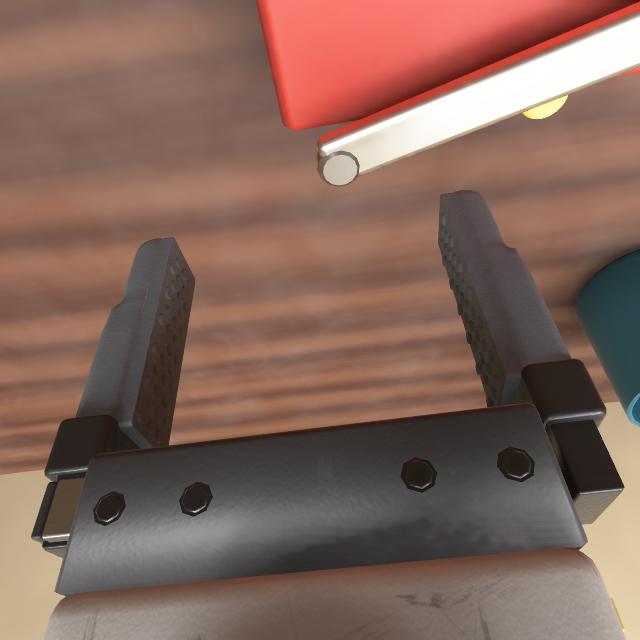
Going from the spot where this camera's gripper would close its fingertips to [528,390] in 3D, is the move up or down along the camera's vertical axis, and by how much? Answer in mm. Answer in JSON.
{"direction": "down", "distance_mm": 34}

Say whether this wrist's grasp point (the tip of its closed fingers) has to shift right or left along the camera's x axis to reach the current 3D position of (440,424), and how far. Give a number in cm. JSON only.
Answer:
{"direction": "right", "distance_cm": 2.0}

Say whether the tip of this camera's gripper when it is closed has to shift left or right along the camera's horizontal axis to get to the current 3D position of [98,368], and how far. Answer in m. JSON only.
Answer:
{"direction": "left", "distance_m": 0.043}

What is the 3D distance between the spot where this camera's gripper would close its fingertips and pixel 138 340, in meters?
0.052

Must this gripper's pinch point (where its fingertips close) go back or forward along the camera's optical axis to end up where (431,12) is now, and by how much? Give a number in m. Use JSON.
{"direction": "forward", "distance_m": 0.021}

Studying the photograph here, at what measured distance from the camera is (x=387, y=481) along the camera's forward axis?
0.065m

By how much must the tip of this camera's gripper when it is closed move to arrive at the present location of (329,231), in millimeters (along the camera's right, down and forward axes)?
(9, -32, 162)

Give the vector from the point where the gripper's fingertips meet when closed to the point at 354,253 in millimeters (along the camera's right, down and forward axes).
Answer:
(25, -21, 177)

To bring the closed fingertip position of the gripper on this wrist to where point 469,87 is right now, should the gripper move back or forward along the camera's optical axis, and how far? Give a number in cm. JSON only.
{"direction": "forward", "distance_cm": 1.9}

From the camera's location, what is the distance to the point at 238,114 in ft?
0.765

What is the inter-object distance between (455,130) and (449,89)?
1.3 cm

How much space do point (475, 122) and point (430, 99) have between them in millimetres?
18

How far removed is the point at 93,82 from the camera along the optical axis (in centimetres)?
21.8

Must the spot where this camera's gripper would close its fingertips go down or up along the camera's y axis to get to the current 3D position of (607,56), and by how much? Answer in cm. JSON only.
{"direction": "up", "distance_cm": 5.7}

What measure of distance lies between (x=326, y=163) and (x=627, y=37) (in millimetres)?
96

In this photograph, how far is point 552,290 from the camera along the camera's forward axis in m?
0.341

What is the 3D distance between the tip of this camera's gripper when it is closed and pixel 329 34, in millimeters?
74

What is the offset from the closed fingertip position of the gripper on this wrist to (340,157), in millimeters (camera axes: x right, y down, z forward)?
(10, -34, 34)

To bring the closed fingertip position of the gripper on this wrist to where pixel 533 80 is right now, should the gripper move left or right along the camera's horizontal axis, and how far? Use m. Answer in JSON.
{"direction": "right", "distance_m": 0.069}

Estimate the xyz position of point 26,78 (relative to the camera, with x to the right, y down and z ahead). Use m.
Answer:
(-0.133, -0.110, 0.216)
